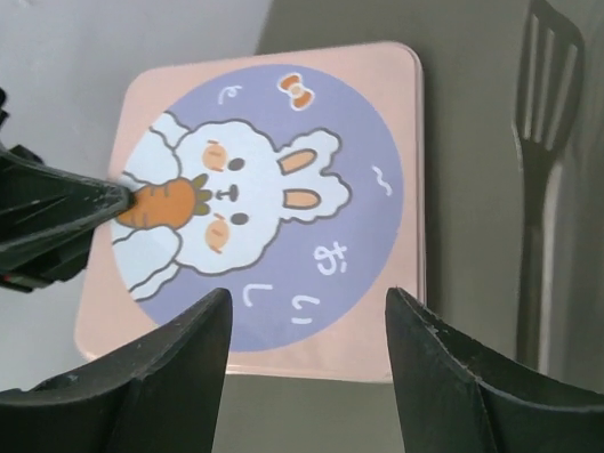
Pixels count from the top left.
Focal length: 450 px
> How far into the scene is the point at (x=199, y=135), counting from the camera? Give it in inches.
~10.4 in
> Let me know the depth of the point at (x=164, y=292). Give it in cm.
~23.9 cm
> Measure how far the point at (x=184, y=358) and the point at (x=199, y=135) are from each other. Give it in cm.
~19.2 cm
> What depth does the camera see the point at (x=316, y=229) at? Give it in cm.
~22.6 cm
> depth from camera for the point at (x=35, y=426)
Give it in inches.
~1.8 in
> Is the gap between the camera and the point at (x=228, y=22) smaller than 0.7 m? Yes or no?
yes
